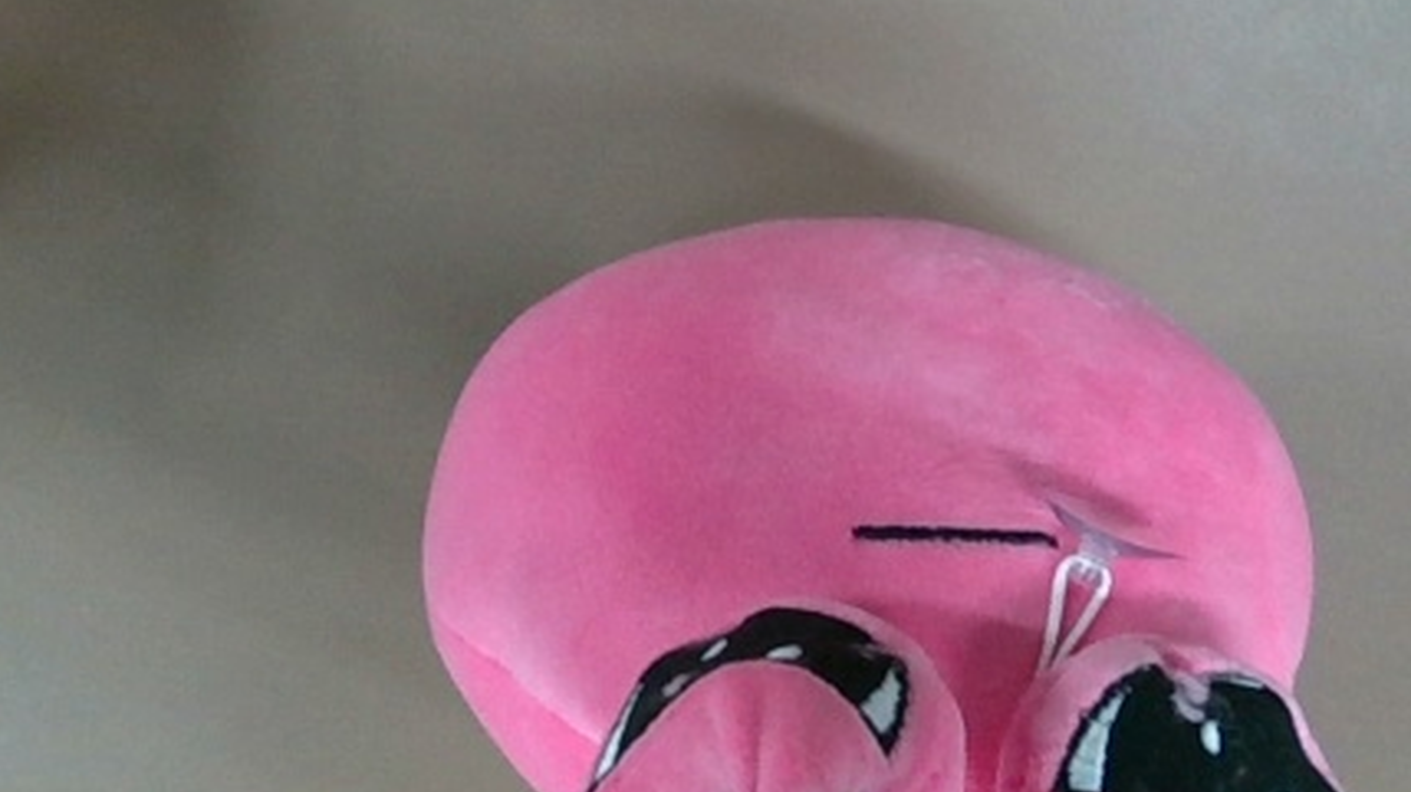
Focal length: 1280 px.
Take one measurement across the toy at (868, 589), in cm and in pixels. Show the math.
True size ≈ 15.6 cm
Opposite edges: (431, 498), (1293, 679)
Size in the image = √((1293 − 431)² + (679 − 498)²) = 881 px
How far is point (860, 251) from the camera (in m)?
0.249
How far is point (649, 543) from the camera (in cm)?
20.6
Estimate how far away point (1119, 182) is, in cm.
43.5
